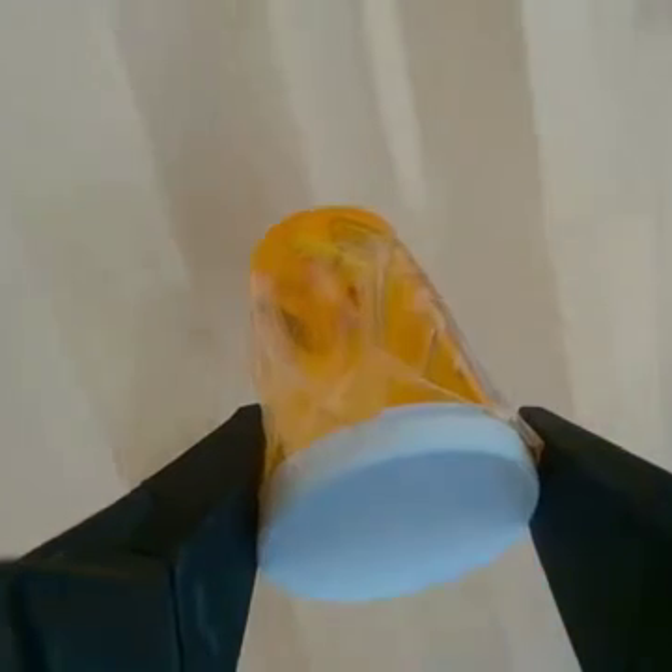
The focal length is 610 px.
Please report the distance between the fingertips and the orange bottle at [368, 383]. approx. 2.4 centimetres
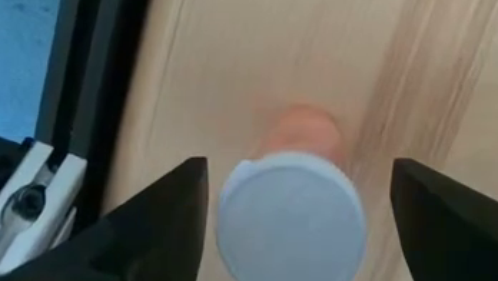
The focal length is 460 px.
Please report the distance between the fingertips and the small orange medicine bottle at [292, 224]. approx. 3.2 centimetres
